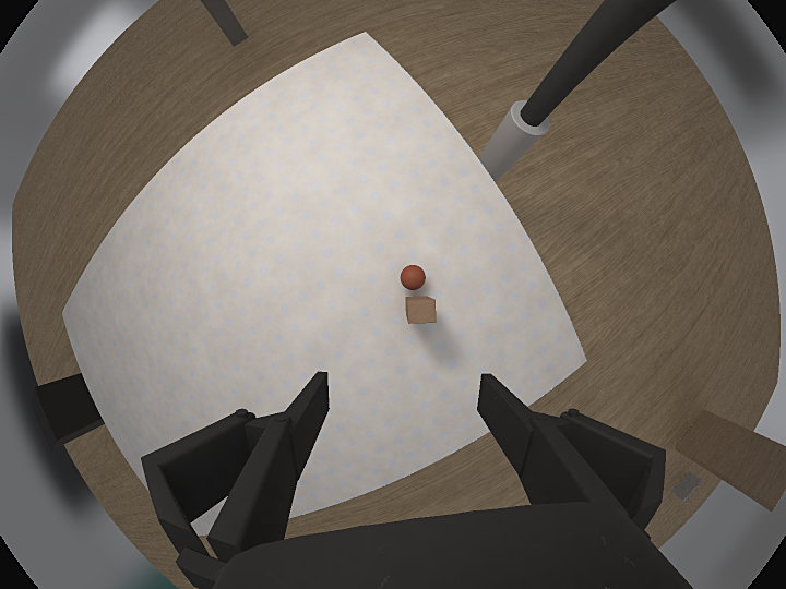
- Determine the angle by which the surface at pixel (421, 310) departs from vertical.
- Approximately 90°.
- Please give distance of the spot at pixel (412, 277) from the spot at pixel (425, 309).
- Approximately 8.6 cm.
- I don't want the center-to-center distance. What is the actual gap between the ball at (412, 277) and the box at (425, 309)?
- Approximately 1.1 cm.
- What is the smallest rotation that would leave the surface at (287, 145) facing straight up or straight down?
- Approximately 0°.
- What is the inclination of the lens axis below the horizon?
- Approximately 88°.
